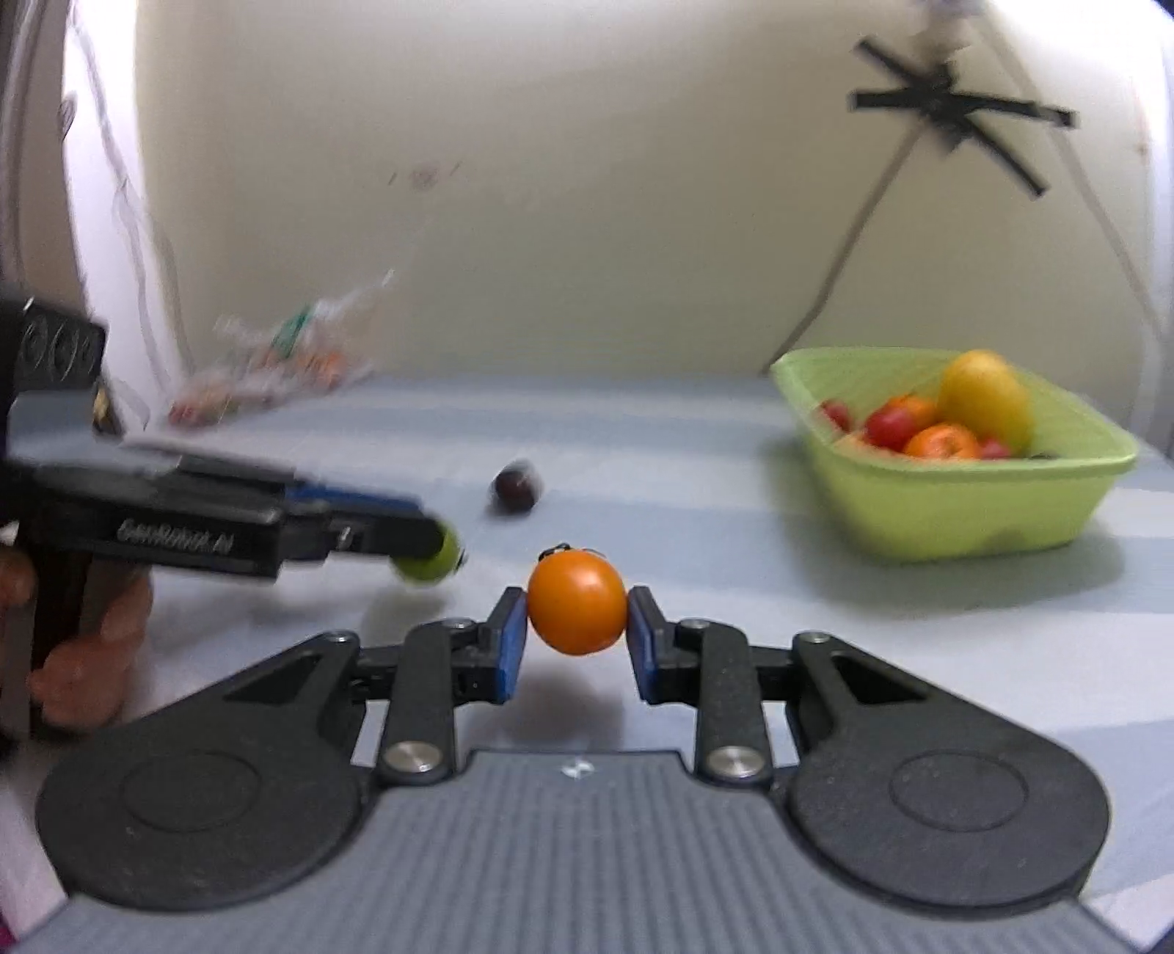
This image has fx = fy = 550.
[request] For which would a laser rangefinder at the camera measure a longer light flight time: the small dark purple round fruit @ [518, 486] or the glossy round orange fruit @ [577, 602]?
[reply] the small dark purple round fruit
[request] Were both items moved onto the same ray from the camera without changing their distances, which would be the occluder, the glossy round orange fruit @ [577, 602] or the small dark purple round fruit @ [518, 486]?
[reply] the glossy round orange fruit
